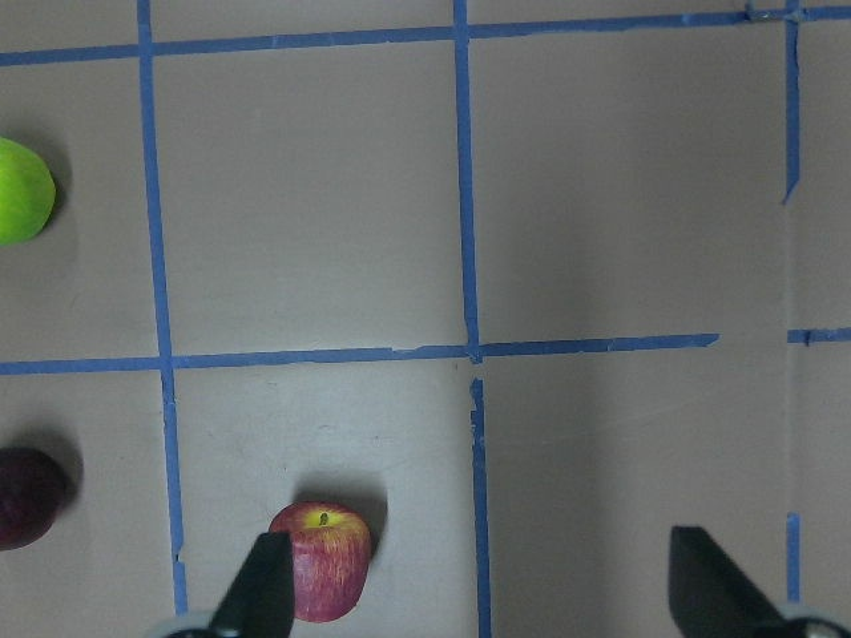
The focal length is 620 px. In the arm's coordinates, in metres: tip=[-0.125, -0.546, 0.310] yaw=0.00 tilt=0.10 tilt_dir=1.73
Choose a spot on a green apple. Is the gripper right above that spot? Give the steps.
Green apple: at (28, 189)
Going straight down, the gripper lands at: (455, 391)
Gap right in the image ≈ -0.300 m
Gap up in the image ≈ 0.155 m
Image right, in the arm's axes = (cos(yaw), sin(yaw)) = (cos(0.00), sin(0.00)) = (1.000, 0.000)
Image up, in the arm's axes = (-sin(yaw), cos(yaw)) = (0.000, 1.000)
Move = gap right * image right + gap up * image up = -0.300 * (1.000, 0.000) + 0.155 * (0.000, 1.000) = (-0.300, 0.155) m
Goal = tip + move = (-0.125, -0.546) + (-0.300, 0.155) = (-0.425, -0.391) m
Length of the move = sqrt((-0.300)^2 + 0.155^2) = 0.338 m
Lined up (within 0.02 m)? 0.338 >= 0.02, so no
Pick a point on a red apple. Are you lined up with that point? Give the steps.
Red apple: at (329, 534)
Going straight down, the gripper lands at: (455, 391)
Gap right in the image ≈ -0.090 m
Gap up in the image ≈ -0.089 m
Image right, in the arm's axes = (cos(yaw), sin(yaw)) = (cos(0.00), sin(0.00)) = (1.000, 0.000)
Image up, in the arm's axes = (-sin(yaw), cos(yaw)) = (0.000, 1.000)
Move = gap right * image right + gap up * image up = -0.090 * (1.000, 0.000) + (-0.089) * (0.000, 1.000) = (-0.090, -0.089) m
Goal = tip + move = (-0.125, -0.546) + (-0.090, -0.089) = (-0.215, -0.635) m
Length of the move = sqrt((-0.090)^2 + (-0.089)^2) = 0.127 m
Lined up (within 0.02 m)? 0.127 >= 0.02, so no
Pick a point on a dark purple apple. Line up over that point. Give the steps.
Dark purple apple: at (33, 481)
Going straight down, the gripper lands at: (455, 391)
Gap right in the image ≈ -0.308 m
Gap up in the image ≈ -0.055 m
Image right, in the arm's axes = (cos(yaw), sin(yaw)) = (cos(0.00), sin(0.00)) = (1.000, 0.000)
Image up, in the arm's axes = (-sin(yaw), cos(yaw)) = (0.000, 1.000)
Move = gap right * image right + gap up * image up = -0.308 * (1.000, 0.000) + (-0.055) * (0.000, 1.000) = (-0.308, -0.055) m
Goal = tip + move = (-0.125, -0.546) + (-0.308, -0.055) = (-0.433, -0.601) m
Length of the move = sqrt((-0.308)^2 + (-0.055)^2) = 0.313 m
Lined up already (within 0.02 m)? 0.313 >= 0.02, so no
